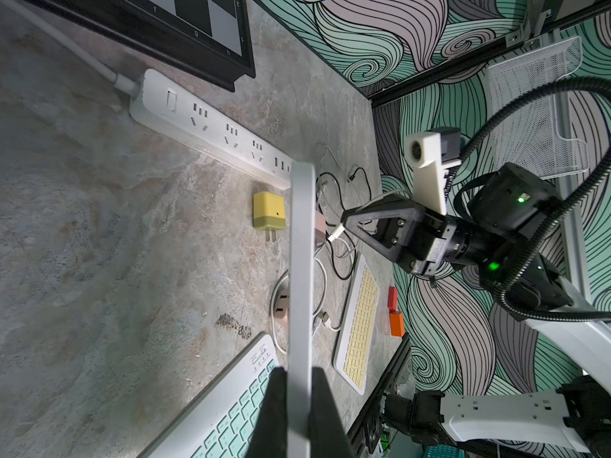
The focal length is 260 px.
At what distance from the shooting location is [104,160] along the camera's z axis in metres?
0.212

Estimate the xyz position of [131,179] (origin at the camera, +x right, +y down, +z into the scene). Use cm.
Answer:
(-15.9, -4.2, 22.8)

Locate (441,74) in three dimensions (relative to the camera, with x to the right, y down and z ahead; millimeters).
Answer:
(380, -406, 748)

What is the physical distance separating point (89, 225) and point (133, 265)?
0.046 meters

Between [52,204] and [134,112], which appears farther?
[134,112]

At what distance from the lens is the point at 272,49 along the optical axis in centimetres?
42.7

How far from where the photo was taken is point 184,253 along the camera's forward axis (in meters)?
0.263

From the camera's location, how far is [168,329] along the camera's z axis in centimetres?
24.0

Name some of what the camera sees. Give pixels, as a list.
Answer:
- white cable plug (335, 233)

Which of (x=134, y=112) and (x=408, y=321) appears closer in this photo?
(x=134, y=112)

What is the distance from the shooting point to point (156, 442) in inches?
8.55

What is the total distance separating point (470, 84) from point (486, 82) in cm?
8.3

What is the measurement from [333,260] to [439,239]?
0.226 m

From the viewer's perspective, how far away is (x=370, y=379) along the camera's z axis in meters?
0.591

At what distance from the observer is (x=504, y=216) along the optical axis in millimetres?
300

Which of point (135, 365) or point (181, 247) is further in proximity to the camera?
point (181, 247)

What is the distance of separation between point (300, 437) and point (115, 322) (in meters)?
0.208

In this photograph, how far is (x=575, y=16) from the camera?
60.4 cm
